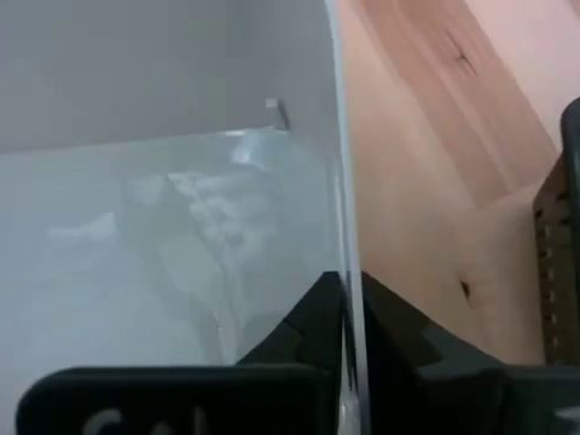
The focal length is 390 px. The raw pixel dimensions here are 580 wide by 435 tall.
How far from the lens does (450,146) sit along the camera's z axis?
153 millimetres

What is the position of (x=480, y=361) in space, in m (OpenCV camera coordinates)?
(0.028, 0.022, 0.057)

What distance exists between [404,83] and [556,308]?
102 millimetres

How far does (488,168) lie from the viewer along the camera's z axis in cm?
14.9

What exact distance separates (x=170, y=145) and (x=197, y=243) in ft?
0.147

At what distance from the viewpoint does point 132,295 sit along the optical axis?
0.527 feet

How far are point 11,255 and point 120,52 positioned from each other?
104 millimetres

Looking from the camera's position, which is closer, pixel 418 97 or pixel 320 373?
pixel 320 373

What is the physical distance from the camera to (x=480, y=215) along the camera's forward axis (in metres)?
0.146

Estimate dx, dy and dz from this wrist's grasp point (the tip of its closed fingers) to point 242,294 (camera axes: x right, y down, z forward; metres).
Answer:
(-0.033, 0.010, 0.044)

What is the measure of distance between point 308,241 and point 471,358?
9.7 centimetres

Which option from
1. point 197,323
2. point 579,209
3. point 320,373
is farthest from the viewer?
point 197,323

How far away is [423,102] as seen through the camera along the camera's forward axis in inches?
6.25

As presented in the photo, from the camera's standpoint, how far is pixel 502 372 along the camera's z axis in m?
0.035

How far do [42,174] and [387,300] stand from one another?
0.543ft

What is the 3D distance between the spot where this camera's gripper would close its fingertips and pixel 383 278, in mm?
45

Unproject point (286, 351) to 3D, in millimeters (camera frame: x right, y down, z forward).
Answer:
(0, 22, 63)

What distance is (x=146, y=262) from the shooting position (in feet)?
0.533

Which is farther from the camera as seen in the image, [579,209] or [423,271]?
[423,271]

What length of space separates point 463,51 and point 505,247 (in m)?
0.083

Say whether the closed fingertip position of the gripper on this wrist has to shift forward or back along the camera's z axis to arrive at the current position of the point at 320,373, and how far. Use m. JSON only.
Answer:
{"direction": "back", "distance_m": 0.073}

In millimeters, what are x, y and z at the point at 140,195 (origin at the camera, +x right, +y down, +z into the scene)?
(-63, -9, 168)

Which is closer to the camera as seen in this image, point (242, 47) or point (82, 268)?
point (242, 47)

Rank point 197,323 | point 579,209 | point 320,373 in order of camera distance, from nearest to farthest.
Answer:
1. point 320,373
2. point 579,209
3. point 197,323

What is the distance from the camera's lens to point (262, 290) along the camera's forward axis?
15.2 cm

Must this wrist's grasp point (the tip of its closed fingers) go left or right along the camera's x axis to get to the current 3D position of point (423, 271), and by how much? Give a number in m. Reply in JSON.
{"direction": "right", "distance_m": 0.036}

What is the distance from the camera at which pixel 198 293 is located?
0.156m
